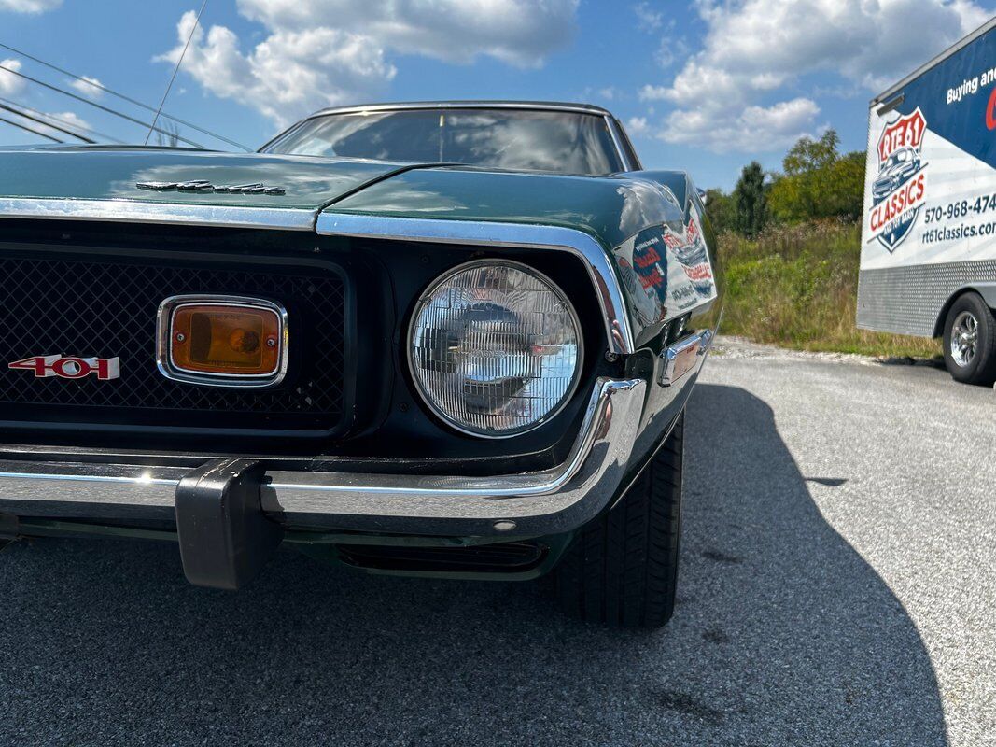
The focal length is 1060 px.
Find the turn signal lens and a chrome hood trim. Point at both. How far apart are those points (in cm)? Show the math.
Turn signal lens: pixel (225, 340), depth ~ 118.5 cm
Chrome hood trim: pixel (504, 237), depth ~ 108.7 cm
Difference across the image ~ 32.9 cm
Depth difference = 118.5 - 108.7 = 9.8 cm
Distance = sqrt(difference across the image**2 + depth difference**2) = sqrt(32.9**2 + 9.8**2) = 34.3 cm
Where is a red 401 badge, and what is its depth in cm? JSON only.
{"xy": [70, 367], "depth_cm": 123.3}
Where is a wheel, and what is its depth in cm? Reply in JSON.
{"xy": [629, 549], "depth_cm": 141.6}
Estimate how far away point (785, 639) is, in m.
1.48
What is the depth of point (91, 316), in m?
1.22
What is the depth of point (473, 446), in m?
1.17
